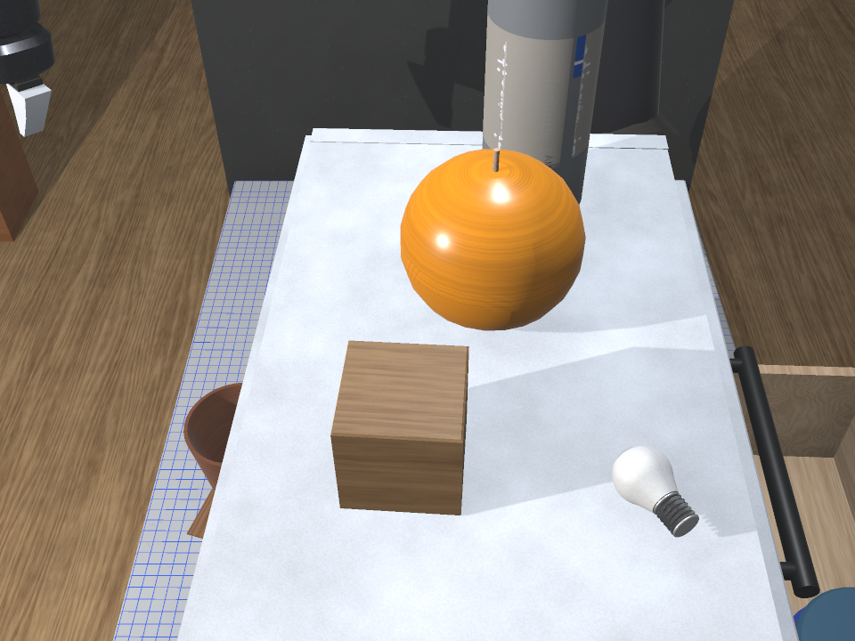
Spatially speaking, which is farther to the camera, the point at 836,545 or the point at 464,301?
the point at 836,545

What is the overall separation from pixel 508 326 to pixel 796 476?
37.9cm

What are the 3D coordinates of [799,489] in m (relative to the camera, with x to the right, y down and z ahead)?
(0.267, 0.121, 0.665)

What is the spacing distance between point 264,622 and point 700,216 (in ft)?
6.50

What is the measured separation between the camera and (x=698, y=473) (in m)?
0.36

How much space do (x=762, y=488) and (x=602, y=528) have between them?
1.201 ft

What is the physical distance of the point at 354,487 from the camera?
1.127 ft

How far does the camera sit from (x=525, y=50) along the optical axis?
405 millimetres

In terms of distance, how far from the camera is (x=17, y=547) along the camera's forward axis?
153.9 centimetres

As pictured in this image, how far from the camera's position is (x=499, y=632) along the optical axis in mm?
319

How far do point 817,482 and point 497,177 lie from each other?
42.3 centimetres

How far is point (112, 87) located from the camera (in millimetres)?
2578

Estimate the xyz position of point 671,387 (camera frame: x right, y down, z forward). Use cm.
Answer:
(10.4, 2.9, 39.7)

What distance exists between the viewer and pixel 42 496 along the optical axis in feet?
5.29

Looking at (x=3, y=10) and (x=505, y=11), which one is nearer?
(x=505, y=11)

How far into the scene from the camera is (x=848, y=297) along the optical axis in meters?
1.95

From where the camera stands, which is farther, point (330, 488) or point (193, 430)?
point (193, 430)
